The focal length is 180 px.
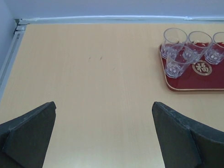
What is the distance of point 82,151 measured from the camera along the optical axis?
0.376m

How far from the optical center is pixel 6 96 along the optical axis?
1.468ft

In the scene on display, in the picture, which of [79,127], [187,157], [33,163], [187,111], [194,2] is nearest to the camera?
[187,157]

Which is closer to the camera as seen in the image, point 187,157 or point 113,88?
point 187,157

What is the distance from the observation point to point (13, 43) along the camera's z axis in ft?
1.876

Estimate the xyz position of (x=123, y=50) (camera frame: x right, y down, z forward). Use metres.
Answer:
(0.034, -0.101, 0.540)

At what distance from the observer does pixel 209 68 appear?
0.505 meters

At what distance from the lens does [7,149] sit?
0.081 m

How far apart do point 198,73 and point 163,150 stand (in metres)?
0.428

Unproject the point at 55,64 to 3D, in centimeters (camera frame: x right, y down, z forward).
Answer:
(-16.1, -5.5, 50.6)

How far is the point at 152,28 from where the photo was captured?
596 millimetres

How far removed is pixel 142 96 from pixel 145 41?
0.199m

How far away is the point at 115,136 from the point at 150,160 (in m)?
0.086

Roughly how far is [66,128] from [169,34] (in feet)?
1.205

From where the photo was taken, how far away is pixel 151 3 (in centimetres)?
60.3

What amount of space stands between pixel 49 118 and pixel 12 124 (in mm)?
42

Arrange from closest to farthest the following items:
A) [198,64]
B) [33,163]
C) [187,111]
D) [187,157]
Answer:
1. [187,157]
2. [33,163]
3. [187,111]
4. [198,64]

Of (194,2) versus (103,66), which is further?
(194,2)

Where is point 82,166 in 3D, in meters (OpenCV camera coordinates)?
(-0.060, 0.168, 0.360)

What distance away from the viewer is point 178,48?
47.9 centimetres

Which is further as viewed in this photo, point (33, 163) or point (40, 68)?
point (40, 68)

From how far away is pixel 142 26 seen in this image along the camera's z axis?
1.976 ft

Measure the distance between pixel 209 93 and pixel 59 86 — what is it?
39.1 cm
